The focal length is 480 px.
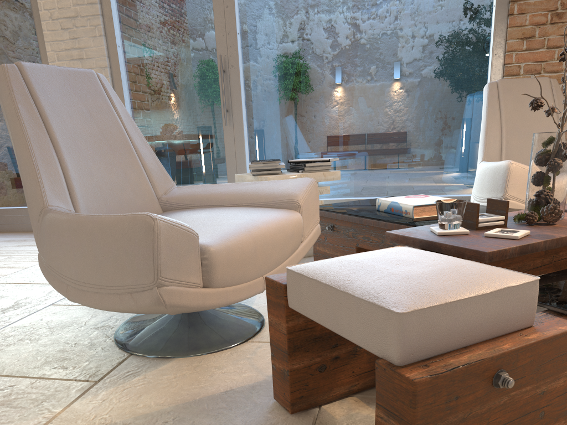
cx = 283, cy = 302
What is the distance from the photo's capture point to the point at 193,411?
4.26 ft

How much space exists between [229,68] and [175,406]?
3.19m

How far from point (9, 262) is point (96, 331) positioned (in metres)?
1.81

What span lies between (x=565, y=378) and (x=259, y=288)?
0.96 meters

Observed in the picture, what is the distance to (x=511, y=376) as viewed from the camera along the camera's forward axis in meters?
0.88

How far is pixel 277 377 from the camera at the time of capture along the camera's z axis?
50.1 inches

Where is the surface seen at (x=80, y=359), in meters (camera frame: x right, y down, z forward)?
(-0.70, 0.20, 1.66)

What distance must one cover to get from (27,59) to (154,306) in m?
3.99

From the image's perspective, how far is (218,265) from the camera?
1408 mm

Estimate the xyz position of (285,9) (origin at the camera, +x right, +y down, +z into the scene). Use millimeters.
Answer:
(14, -2174, 3575)

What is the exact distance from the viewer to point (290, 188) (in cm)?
192

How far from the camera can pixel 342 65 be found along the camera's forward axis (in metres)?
3.61

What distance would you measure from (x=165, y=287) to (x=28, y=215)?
3956 millimetres

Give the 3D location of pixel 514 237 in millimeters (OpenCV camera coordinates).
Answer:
(639, -180, 1337)

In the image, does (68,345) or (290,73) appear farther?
(290,73)

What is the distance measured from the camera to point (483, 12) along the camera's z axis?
3.32 metres

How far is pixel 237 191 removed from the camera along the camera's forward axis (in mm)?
2032

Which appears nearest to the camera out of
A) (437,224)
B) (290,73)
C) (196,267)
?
(196,267)

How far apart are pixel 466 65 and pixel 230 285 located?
2928 millimetres

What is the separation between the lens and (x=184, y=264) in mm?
1310

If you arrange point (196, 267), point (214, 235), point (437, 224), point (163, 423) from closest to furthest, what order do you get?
point (163, 423) → point (196, 267) → point (214, 235) → point (437, 224)

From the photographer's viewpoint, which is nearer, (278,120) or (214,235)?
(214,235)
